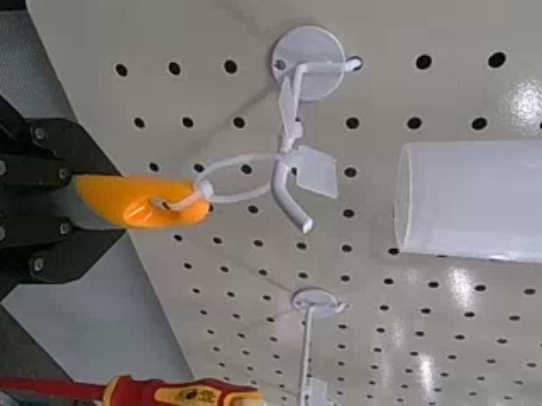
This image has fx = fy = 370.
Prompt: Pixel (493, 361) or pixel (415, 163), farther from camera?
Response: pixel (493, 361)

Prompt: In this picture, how far from the camera is pixel (226, 283)? Round it.
Response: 28 cm

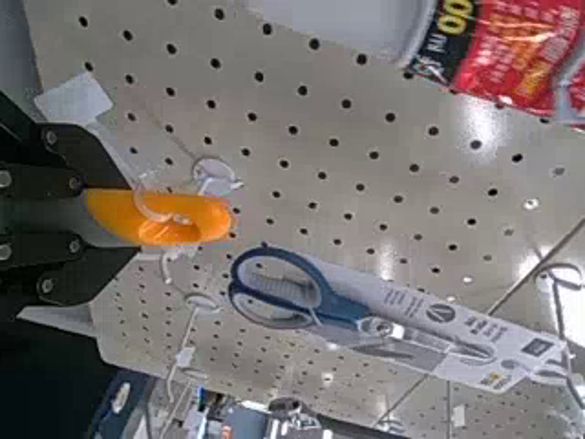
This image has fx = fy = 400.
Prompt: Pixel (324, 182) or pixel (395, 293), farther from camera?
Response: pixel (324, 182)

Prompt: In this picture, how far from the camera is pixel (258, 253)? Round it.
Response: 23 cm

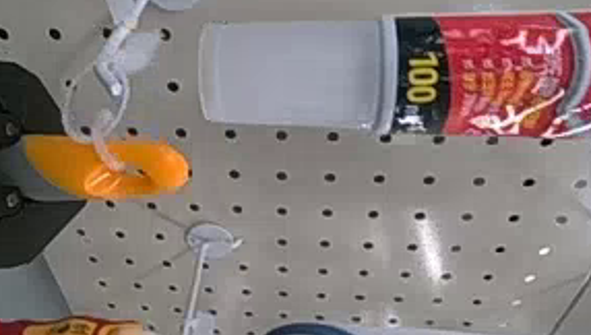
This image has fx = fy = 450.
Prompt: Pixel (19, 286) or pixel (143, 284), farther from camera?
Response: pixel (19, 286)

Prompt: In this picture, how far from the camera is pixel (569, 263)? Round it.
Response: 31 cm

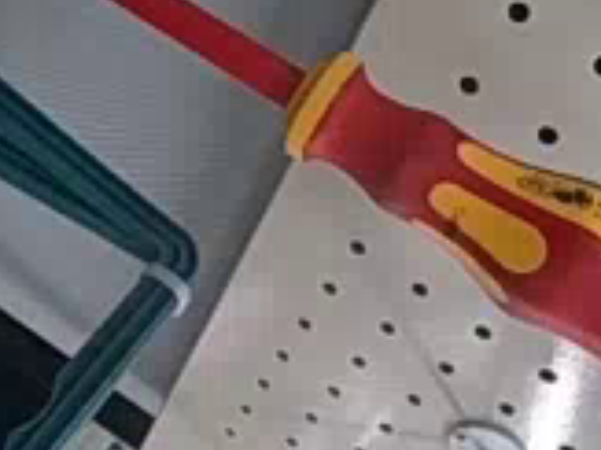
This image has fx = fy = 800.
Prompt: Pixel (414, 289) or pixel (38, 167), farther from camera?
Response: pixel (414, 289)

Prompt: In this picture, how far from the camera is pixel (532, 403)? Round it.
Response: 32 cm

